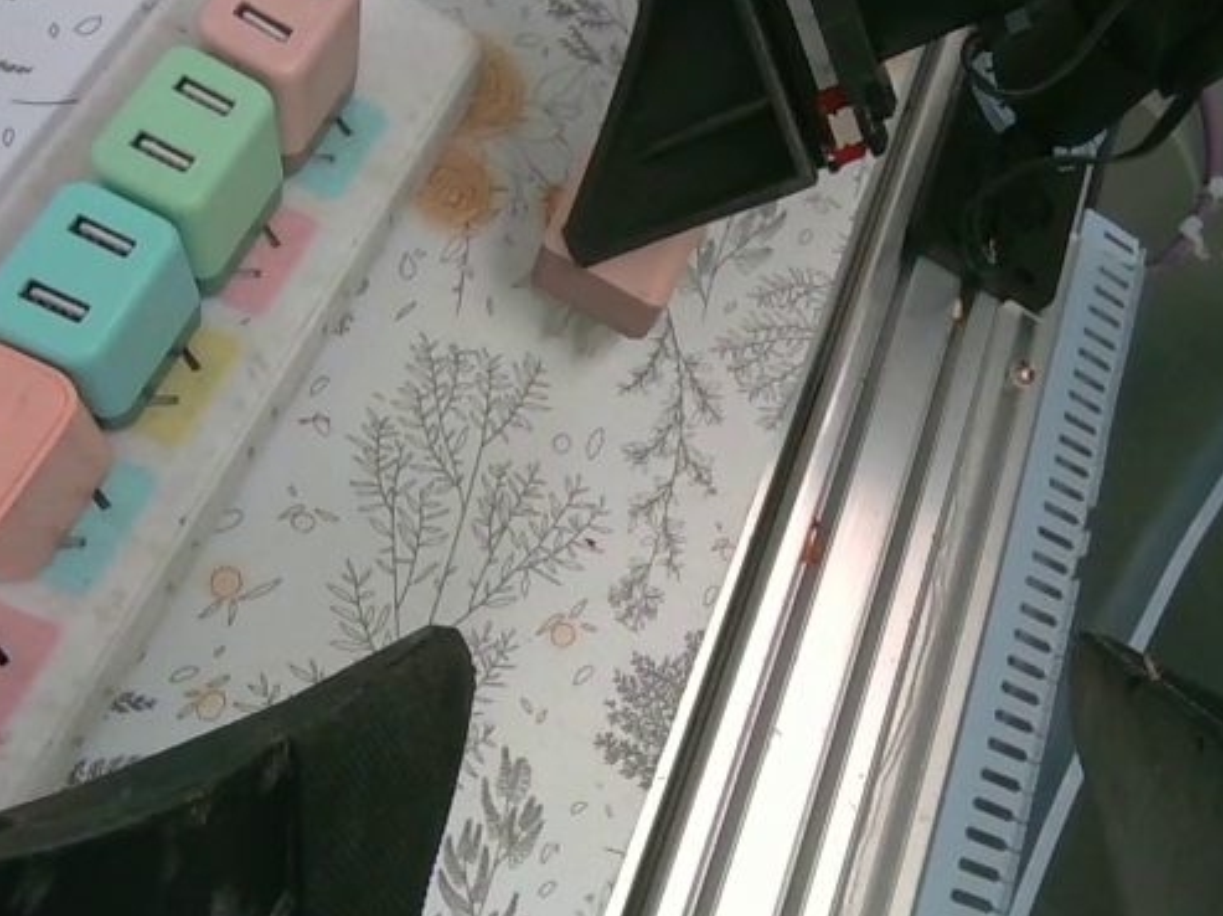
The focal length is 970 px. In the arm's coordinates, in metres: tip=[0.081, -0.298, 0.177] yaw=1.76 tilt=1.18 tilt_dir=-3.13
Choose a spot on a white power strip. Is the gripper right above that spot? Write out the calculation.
White power strip: at (68, 631)
Where the gripper would land: (556, 726)
Offset right in the picture ≈ -0.124 m
Offset up in the picture ≈ 0.016 m
Picture right, in the arm's axes = (cos(yaw), sin(yaw)) = (cos(1.76), sin(1.76)) = (-0.188, 0.982)
Picture up, in the arm's axes = (-sin(yaw), cos(yaw)) = (-0.982, -0.188)
Move = offset right · picture right + offset up · picture up = -0.124 · (-0.188, 0.982) + 0.016 · (-0.982, -0.188) = (0.008, -0.125) m
Target = tip + move = (0.081, -0.298) + (0.008, -0.125) = (0.089, -0.423) m
Distance to move = √(0.008² + (-0.125)²) = 0.125 m
Lined up (within 0.02 m)? 0.125 ≥ 0.02, so no
